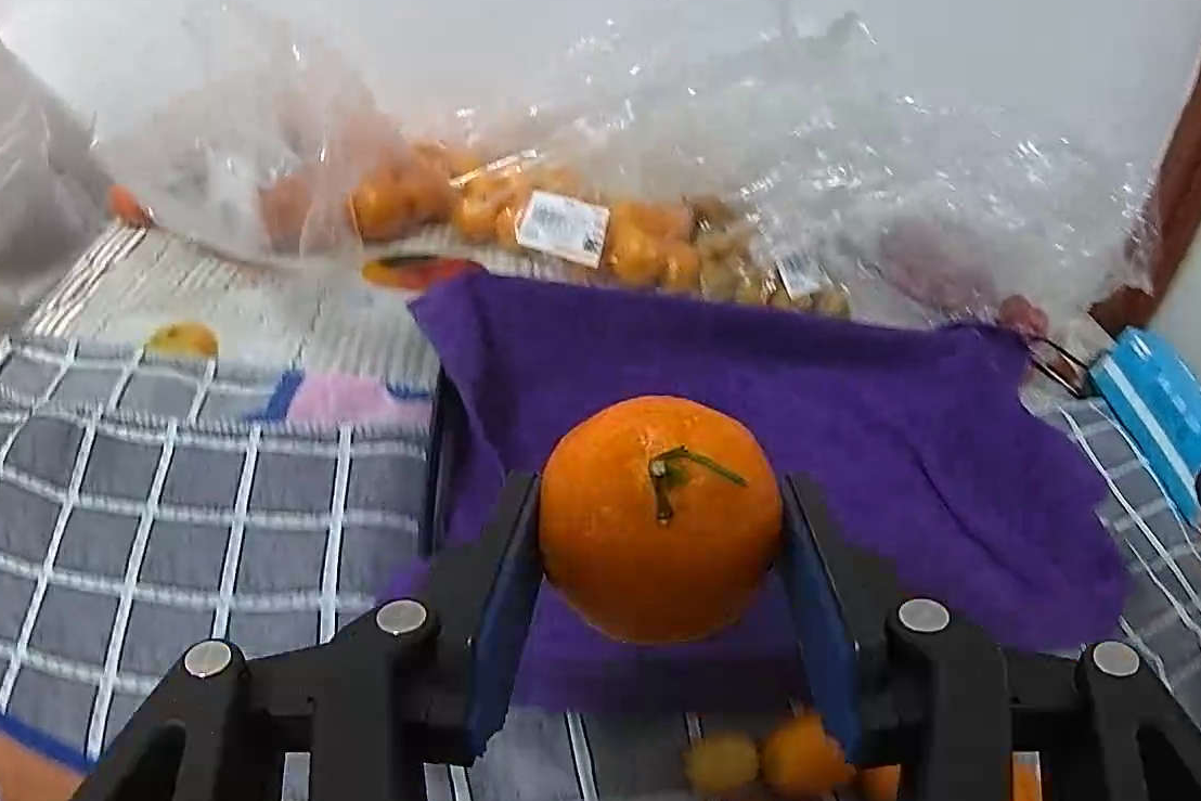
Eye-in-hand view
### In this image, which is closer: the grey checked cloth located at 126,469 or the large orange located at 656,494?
the large orange

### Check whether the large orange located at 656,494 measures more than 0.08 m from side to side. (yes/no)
no

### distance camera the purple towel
0.345 m

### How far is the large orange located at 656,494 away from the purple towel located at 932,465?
0.295 m

